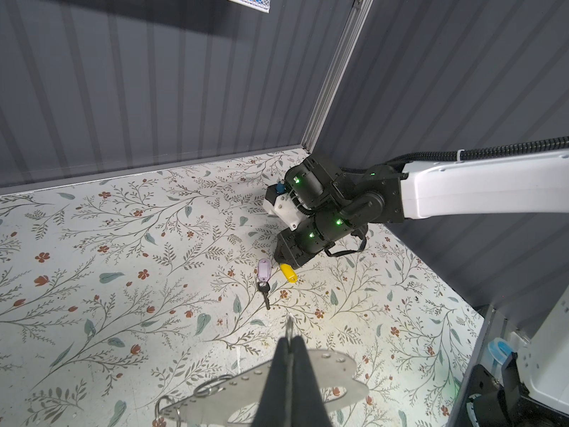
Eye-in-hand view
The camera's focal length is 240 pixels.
The range from the camera to pixel (282, 366) is 7.7 cm.
The range from the camera to pixel (144, 313) is 36.4 cm.
The range from the camera to pixel (567, 64) is 43.2 cm.
